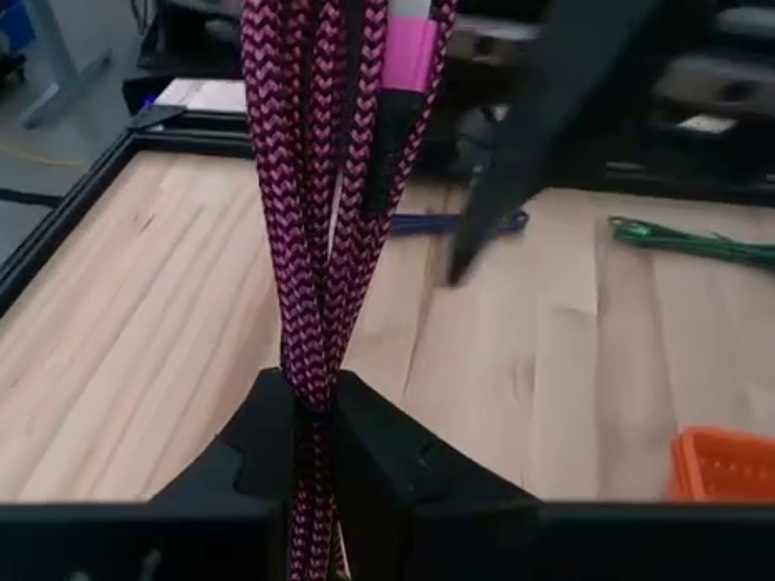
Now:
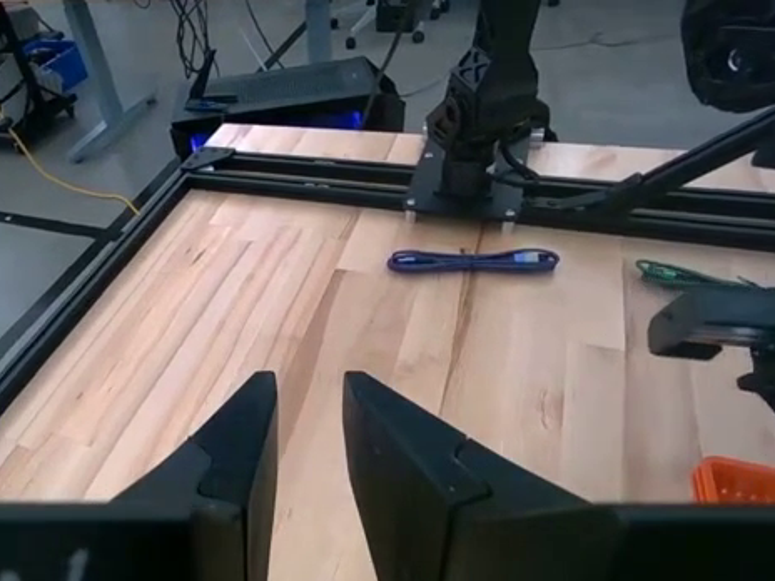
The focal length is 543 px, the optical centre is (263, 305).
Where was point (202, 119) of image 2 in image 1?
[156, 76]
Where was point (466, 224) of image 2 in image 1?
[432, 182]
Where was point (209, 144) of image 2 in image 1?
[159, 101]
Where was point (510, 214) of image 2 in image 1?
[477, 170]
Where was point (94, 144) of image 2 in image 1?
[46, 108]
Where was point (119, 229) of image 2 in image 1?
[76, 197]
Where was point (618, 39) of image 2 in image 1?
out of view
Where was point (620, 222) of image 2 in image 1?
[591, 177]
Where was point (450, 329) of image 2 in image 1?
[416, 295]
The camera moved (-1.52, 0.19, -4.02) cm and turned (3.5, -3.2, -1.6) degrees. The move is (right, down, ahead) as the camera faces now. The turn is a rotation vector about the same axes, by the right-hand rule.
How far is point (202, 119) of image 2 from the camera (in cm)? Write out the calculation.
Match in image 1: (156, 76)
Lens distortion: small
Corrected for the turn = (156, 76) rotated by (-3.5, 3.2, 1.6) degrees = (195, 114)
Disparity in x = 195 - 202 = -7 px, too small to triangulate
Depth by eye ≈ 129.9 cm
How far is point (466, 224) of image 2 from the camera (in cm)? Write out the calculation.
Match in image 1: (432, 182)
Lens distortion: small
Corrected for the turn = (432, 182) rotated by (-3.5, 3.2, 1.6) degrees = (467, 220)
Disparity in y = 220 - 224 = -4 px, too small to triangulate
Depth by eye ≈ 62.0 cm
